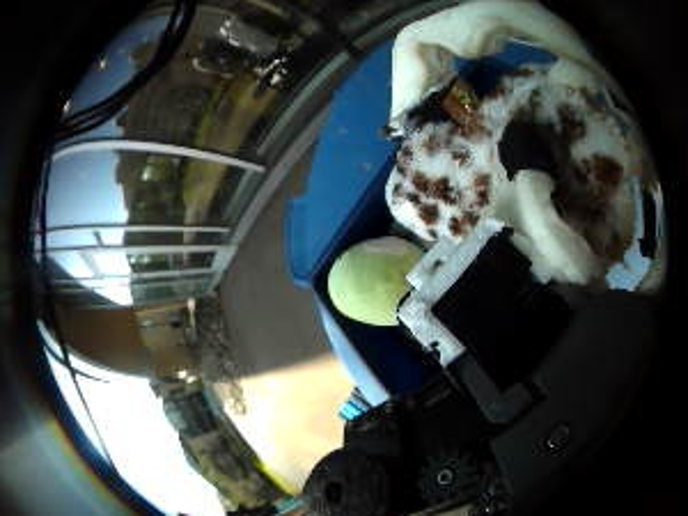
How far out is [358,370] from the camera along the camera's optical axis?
0.33 m

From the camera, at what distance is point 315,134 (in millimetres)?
1274

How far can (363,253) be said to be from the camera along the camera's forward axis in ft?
0.56

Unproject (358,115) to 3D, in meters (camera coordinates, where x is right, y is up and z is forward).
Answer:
(0.027, 0.271, 0.271)

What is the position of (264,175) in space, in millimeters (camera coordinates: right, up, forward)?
(-791, 814, 1540)

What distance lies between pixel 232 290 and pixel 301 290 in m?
2.07

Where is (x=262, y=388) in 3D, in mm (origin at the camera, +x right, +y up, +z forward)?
(-1543, -2488, 2652)

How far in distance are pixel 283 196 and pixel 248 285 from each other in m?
1.45

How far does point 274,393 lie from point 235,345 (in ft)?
5.07

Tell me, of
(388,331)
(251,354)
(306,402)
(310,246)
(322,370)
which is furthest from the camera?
(251,354)

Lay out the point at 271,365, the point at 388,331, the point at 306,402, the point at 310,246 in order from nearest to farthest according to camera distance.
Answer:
the point at 388,331, the point at 310,246, the point at 306,402, the point at 271,365

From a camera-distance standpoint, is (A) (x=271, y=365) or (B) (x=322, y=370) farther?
(A) (x=271, y=365)

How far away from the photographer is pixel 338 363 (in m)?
1.43

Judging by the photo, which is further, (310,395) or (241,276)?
(241,276)

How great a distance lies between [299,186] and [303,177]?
9.8 cm

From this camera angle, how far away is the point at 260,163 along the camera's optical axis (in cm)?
144.8

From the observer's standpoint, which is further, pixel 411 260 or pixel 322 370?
pixel 322 370

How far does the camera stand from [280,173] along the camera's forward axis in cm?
155.3

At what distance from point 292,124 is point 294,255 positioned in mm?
1180

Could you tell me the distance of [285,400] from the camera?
84.46 inches

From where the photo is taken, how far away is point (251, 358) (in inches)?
106.99

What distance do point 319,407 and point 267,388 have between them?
1.47m

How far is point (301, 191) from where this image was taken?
152.4 cm
